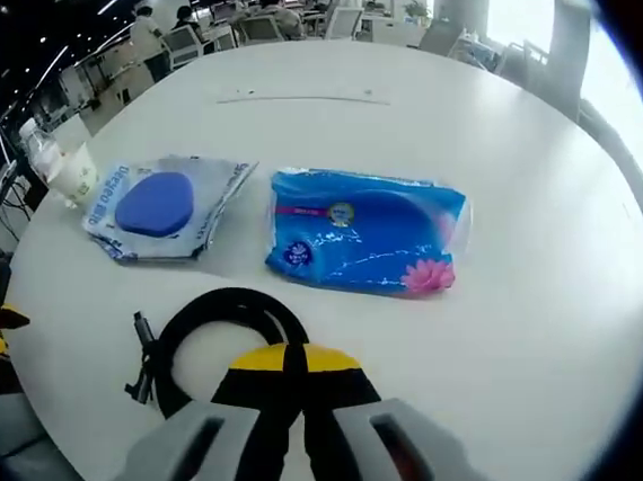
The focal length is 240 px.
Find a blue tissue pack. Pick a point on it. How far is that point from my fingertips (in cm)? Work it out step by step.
Where the fingertips would meet: at (316, 341), depth ≈ 12.8 cm
Blue tissue pack: at (362, 232), depth ≈ 15.5 cm
Forward = object depth - fingertip depth = 15.5 - 12.8 = 2.7 cm
Right of the fingertips ≈ 3.3 cm
Down from the fingertips ≈ -6.3 cm
Straight-line distance = sqrt(forward^2 + right^2 + down^2) = sqrt(2.7^2 + 3.3^2 + (-6.3)^2) = 7.6 cm
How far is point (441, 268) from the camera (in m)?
0.136
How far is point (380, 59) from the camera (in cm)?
44.6
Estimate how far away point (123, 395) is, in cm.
11.9
